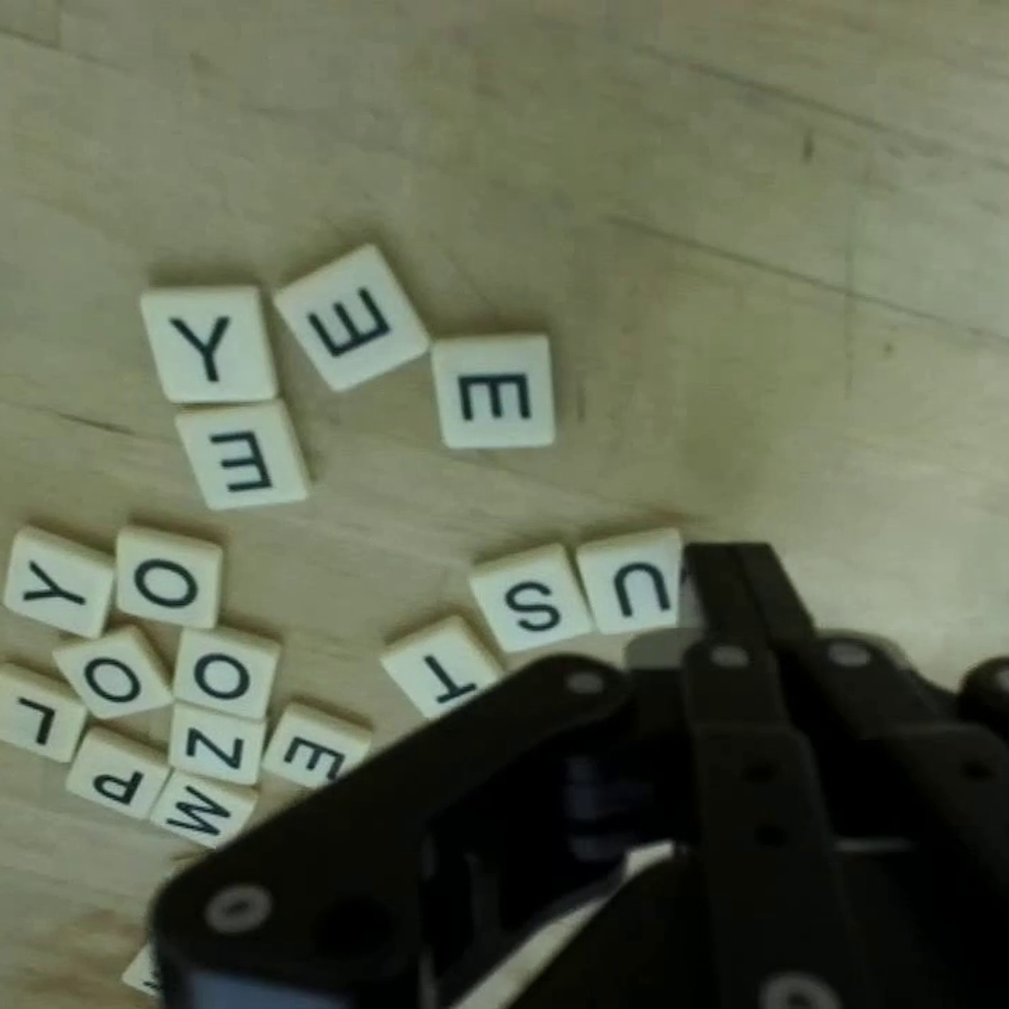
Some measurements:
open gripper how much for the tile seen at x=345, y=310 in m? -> 0.019m.
